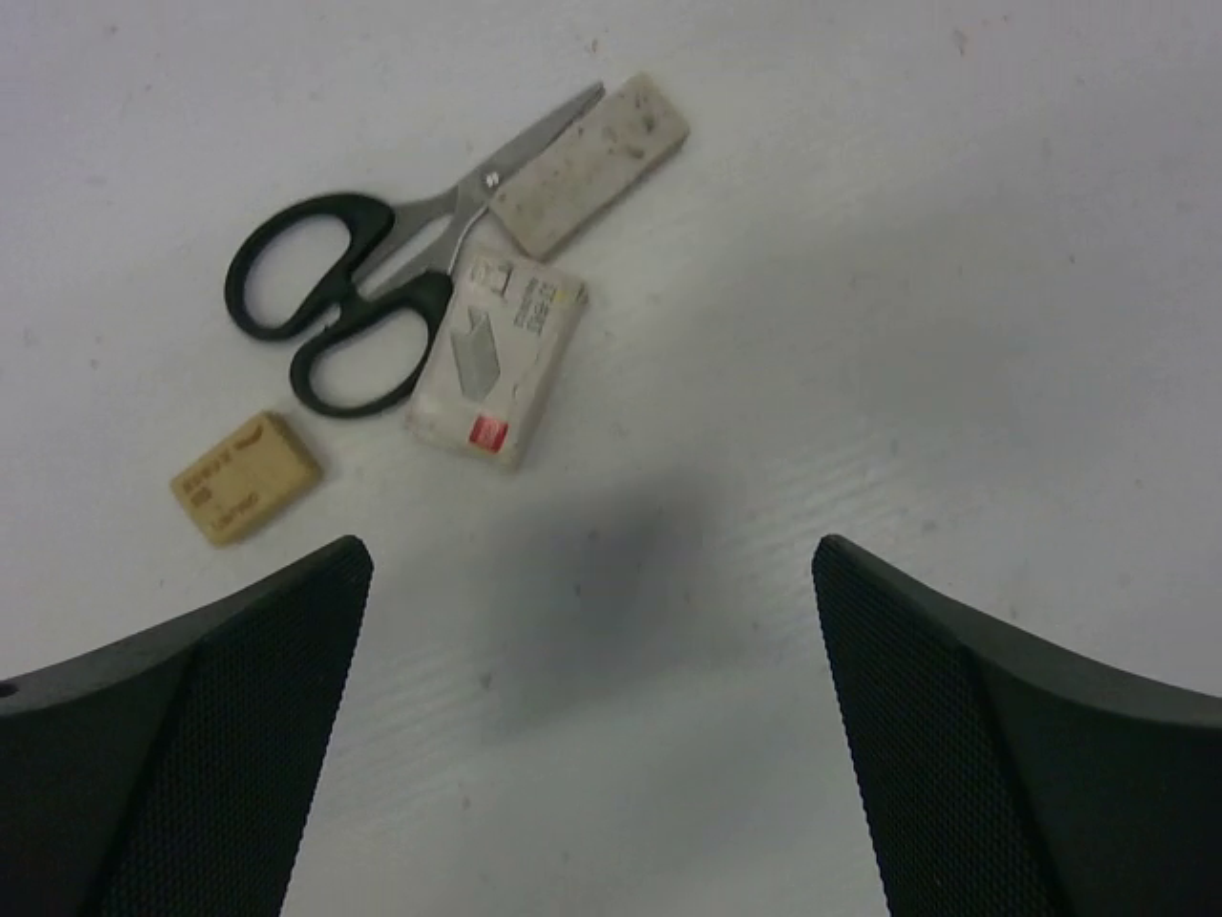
> Do you know how wide the tan eraser @ (245, 480) is in m?
0.024 m
> camera to the grey speckled eraser @ (592, 165) distance pls
Report lengths in m.
0.195 m
> Could you tell me the width of the grey speckled eraser @ (592, 165) in m?
0.023 m
> What distance is there between the tan eraser @ (245, 480) and the white staple box @ (501, 356) in m?
0.074 m
